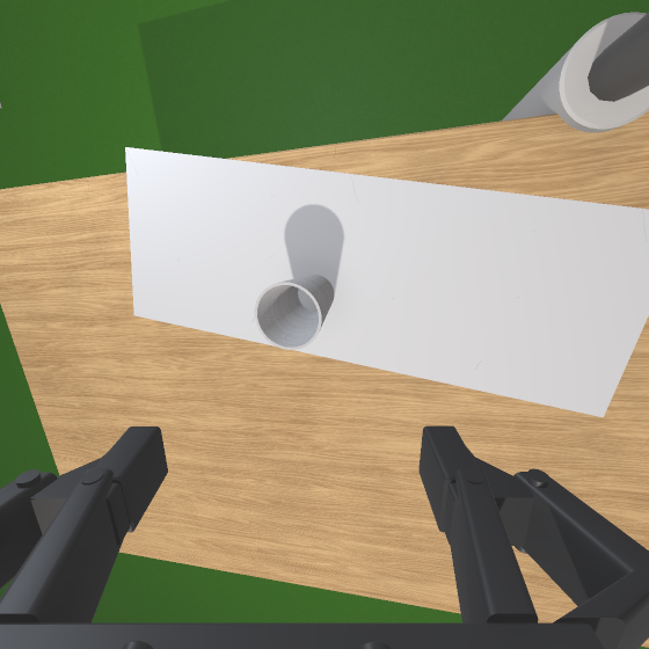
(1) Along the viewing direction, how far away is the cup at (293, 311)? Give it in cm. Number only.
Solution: 45.2
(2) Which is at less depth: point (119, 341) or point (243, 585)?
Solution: point (119, 341)
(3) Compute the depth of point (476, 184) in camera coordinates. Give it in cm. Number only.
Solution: 39.2
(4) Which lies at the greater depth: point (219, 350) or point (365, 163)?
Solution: point (219, 350)
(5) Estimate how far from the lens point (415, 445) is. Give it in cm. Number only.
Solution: 50.3
